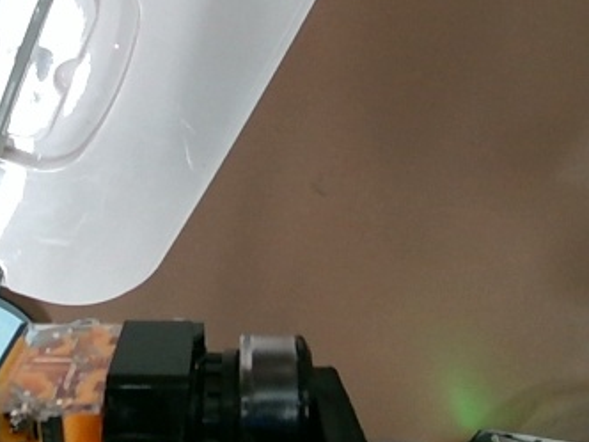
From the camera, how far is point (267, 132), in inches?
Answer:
Its depth is about 21.6 inches.
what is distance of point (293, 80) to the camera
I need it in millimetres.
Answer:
Somewhere near 523 millimetres.
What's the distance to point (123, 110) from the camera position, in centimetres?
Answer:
Its depth is about 35.1 centimetres.
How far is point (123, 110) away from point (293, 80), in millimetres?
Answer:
Roughly 200 millimetres in a straight line.
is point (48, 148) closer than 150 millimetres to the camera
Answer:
Nope.
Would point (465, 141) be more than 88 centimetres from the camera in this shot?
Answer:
Nope.
